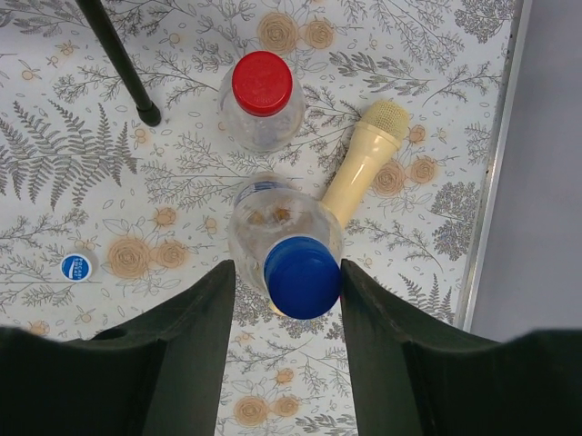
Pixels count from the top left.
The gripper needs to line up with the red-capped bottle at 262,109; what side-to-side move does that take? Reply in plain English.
I'd say 0.6 in left.
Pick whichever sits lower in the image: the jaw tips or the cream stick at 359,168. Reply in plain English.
The jaw tips are lower in the image.
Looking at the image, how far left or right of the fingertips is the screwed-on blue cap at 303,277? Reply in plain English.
Something like 0.2 in right.
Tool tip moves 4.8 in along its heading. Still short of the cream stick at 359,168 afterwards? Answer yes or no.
Yes
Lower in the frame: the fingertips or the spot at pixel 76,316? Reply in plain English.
The spot at pixel 76,316 is lower in the frame.
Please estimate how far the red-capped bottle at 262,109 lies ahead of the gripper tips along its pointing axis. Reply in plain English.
3.2 in along the approach axis.
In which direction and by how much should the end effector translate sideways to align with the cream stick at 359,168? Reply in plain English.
Around 2.6 in right.
